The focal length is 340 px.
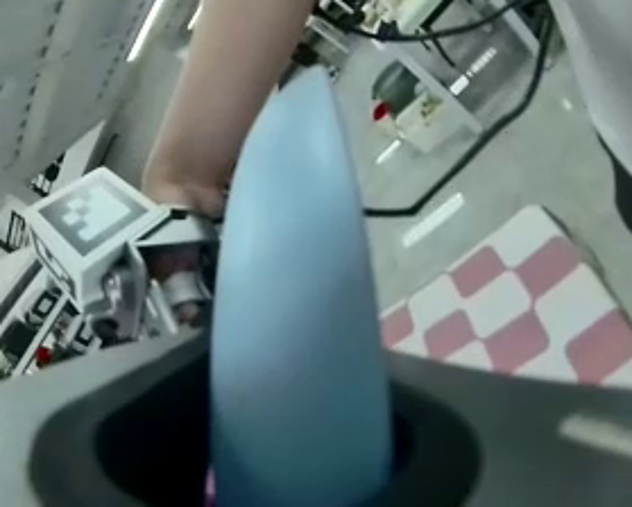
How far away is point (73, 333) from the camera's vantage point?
2.40 meters

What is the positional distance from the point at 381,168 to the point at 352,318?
2.49 m

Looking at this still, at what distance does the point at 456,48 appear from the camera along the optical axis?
228.5 cm

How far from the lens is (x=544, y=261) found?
0.48 m

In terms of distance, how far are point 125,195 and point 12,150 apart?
403.6cm

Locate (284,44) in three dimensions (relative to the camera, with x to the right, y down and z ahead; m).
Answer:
(-0.018, -0.157, 0.226)

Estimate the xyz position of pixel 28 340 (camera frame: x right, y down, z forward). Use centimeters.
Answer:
(-207.2, 79.3, 205.4)

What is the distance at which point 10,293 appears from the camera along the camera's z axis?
6.992ft

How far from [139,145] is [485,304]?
476.3 centimetres

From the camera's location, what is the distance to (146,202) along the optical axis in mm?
195

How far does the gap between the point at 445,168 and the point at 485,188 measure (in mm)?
346

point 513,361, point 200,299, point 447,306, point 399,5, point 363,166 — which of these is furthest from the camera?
point 363,166

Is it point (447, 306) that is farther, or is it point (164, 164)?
point (447, 306)

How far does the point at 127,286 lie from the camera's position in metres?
0.19

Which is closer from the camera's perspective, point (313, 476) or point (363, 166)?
point (313, 476)

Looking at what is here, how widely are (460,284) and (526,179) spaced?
1190 mm

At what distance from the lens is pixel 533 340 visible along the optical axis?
45.2 centimetres

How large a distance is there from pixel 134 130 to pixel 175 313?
4.92 metres

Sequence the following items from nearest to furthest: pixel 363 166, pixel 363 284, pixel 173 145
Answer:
pixel 363 284, pixel 173 145, pixel 363 166

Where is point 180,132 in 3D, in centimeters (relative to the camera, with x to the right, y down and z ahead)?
(-10.0, -8.9, 23.0)

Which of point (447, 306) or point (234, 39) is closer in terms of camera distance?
point (234, 39)

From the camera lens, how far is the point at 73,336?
7.846ft

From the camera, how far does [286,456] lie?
9.1 centimetres
